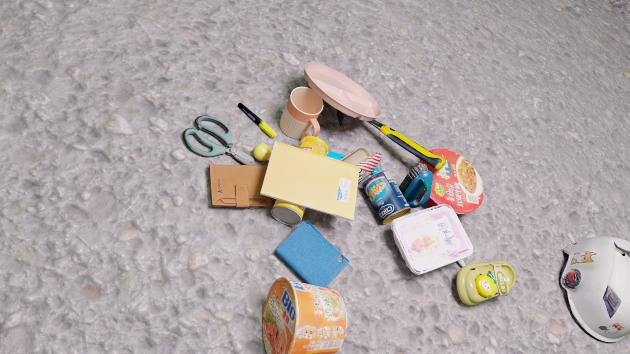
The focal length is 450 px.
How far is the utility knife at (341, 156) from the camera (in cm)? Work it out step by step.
Edge pixels: (327, 153), (379, 171)
Actual size across the view: about 13.7 cm
Size in the image = sqrt((379 - 327)^2 + (171 - 153)^2) = 55 px
Distance from the camera = focal length * actual size / size in the image = 450 * 13.7 / 55 = 112.1 cm
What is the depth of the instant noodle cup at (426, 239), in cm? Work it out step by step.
Edge pixels: (398, 250), (462, 226)
Actual size across the view: about 16.0 cm
Size in the image = sqrt((462 - 398)^2 + (250 - 226)^2) = 68 px
Distance from the camera = focal length * actual size / size in the image = 450 * 16.0 / 68 = 105.9 cm
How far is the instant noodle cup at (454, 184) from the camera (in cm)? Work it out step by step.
Edge pixels: (455, 152), (455, 212)
Actual size across the view: about 15.8 cm
Size in the image = 212 - 152 = 60 px
Distance from the camera = focal length * actual size / size in the image = 450 * 15.8 / 60 = 118.5 cm
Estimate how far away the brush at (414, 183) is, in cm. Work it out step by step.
Edge pixels: (418, 164), (418, 206)
Actual size across the view: about 10.2 cm
Size in the image = 206 - 164 = 42 px
Distance from the camera = focal length * actual size / size in the image = 450 * 10.2 / 42 = 109.3 cm
